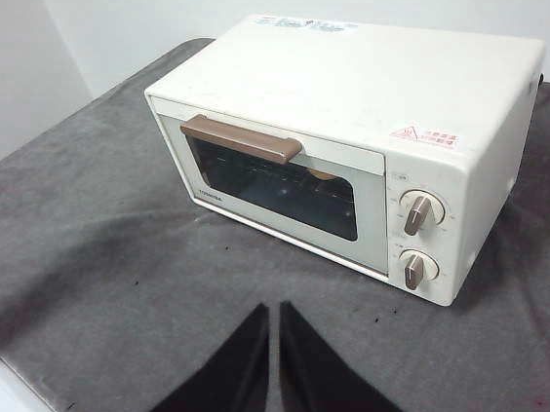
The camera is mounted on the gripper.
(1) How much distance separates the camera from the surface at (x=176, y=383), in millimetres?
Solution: 453 mm
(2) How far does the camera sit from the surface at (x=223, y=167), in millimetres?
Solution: 533 mm
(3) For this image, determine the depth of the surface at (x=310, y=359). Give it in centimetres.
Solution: 8.8 cm
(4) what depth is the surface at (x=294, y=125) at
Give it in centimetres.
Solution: 39.1 cm
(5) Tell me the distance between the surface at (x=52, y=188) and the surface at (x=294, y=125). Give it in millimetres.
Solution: 536 mm
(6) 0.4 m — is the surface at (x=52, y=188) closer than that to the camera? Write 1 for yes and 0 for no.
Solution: 0
